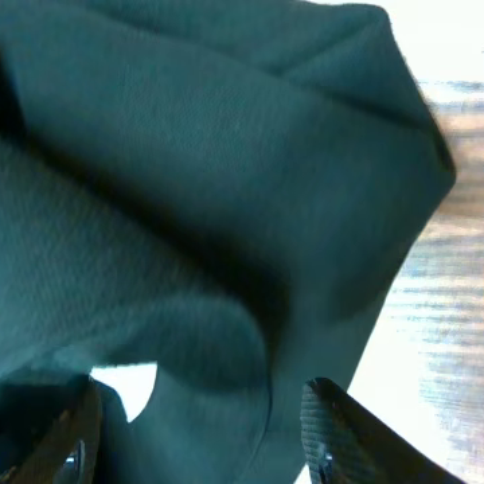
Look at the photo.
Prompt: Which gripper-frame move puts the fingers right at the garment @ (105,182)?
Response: Left: 31 mm, up: 28 mm, forward: 68 mm

